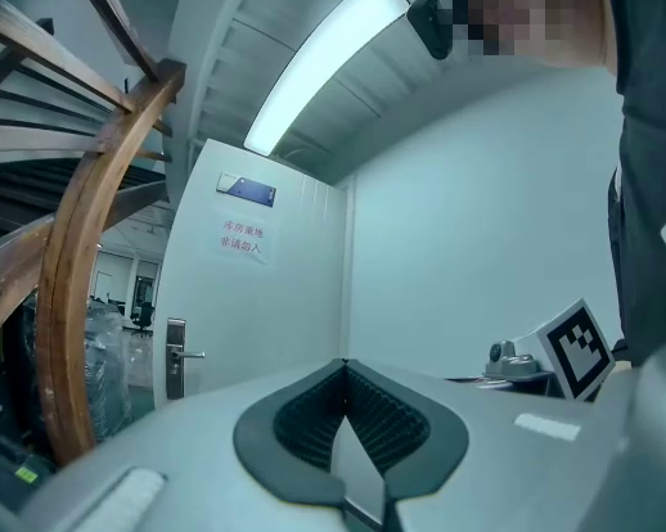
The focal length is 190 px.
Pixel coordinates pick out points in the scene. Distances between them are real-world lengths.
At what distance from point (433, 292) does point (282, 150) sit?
154.5 centimetres

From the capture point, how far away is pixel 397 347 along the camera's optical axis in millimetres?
771

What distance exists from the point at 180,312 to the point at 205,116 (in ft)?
4.868

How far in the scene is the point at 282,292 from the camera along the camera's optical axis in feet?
2.962

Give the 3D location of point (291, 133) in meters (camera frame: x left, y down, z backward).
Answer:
(0.329, -1.025, -1.316)

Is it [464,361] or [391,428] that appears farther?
[464,361]

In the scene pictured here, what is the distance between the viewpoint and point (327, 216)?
1120 millimetres

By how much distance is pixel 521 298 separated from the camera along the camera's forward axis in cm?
45.9

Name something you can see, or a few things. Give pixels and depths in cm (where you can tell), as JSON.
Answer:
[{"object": "strip light", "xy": [328, 62]}, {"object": "paper notice", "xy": [243, 237], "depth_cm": 83.9}]

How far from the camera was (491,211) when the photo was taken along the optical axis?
57.1cm

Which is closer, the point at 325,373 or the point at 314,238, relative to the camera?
the point at 325,373

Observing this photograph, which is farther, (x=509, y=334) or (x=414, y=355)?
(x=414, y=355)

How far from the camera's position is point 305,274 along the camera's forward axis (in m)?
0.986

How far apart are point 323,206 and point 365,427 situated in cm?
112.4

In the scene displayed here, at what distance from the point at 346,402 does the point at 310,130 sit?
1664 mm

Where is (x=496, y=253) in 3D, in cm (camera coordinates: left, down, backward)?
(-56.3, -4.4, -54.2)

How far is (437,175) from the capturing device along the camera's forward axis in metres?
0.760

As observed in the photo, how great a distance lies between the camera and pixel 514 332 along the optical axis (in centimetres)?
45.3
